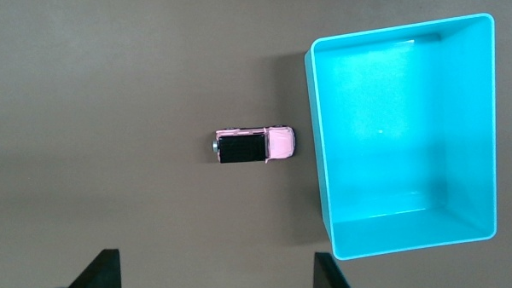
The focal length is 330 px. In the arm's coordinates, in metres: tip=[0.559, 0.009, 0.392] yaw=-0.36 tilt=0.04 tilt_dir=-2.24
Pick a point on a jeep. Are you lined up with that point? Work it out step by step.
Jeep: at (254, 146)
Spot straight below the gripper: (235, 141)
Error right in the picture: about 0.029 m
Error up in the picture: about -0.007 m
Picture right, in the arm's axes = (cos(yaw), sin(yaw)) = (cos(-0.36), sin(-0.36)) = (0.936, -0.352)
Picture up, in the arm's axes = (-sin(yaw), cos(yaw)) = (0.352, 0.936)
Move = error right * picture right + error up * picture up = 0.029 * (0.936, -0.352) + (-0.007) * (0.352, 0.936) = (0.025, -0.017) m
Goal = tip + move = (0.559, 0.009) + (0.025, -0.017) = (0.584, -0.008) m
Length of the move = sqrt(0.025^2 + (-0.017)^2) = 0.030 m
Lined up (within 0.02 m)? 0.030 >= 0.02, so no
